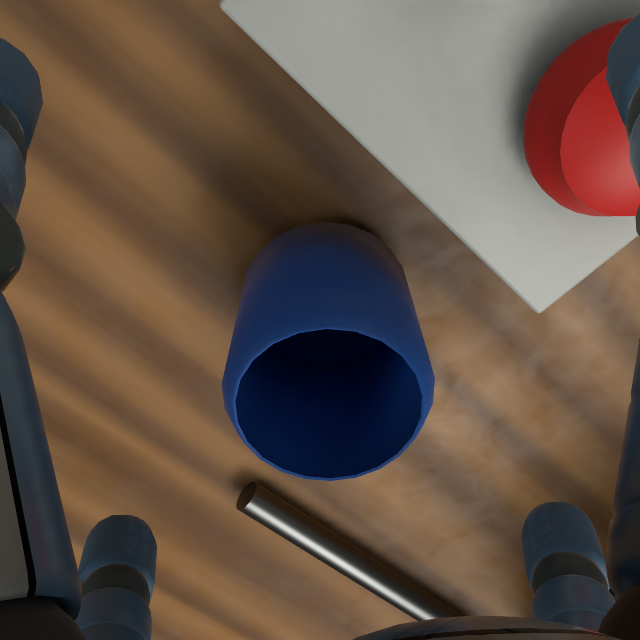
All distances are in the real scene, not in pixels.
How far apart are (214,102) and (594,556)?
0.232m

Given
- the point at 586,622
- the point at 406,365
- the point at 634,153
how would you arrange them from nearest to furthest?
the point at 634,153, the point at 586,622, the point at 406,365

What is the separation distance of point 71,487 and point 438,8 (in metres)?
0.347

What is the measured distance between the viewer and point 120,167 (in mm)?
292

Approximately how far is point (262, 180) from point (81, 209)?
0.298 feet

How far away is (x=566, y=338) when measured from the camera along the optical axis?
34.2cm

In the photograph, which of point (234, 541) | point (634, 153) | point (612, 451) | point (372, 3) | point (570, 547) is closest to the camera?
point (634, 153)

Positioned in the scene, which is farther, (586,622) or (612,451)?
(612,451)

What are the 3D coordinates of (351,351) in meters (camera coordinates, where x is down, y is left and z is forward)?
(0.017, -0.017, 0.337)

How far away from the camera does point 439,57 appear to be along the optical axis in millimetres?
218

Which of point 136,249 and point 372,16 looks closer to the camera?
point 372,16

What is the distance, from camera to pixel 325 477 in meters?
0.258

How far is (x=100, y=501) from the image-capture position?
1.317 feet

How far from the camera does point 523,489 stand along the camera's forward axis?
1.308ft

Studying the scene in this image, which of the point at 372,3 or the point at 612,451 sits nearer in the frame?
the point at 372,3

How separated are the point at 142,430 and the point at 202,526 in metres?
0.088

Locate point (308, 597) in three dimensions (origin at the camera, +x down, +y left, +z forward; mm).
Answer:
(204, 8, 451)

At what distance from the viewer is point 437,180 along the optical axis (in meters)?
0.240

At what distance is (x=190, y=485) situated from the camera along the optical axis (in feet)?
1.296

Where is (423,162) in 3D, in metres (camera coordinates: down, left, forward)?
(-0.061, -0.040, 0.237)

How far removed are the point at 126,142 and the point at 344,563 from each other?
0.290 m

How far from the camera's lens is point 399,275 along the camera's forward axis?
28.2cm

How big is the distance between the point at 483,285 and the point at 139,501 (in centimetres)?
25.8
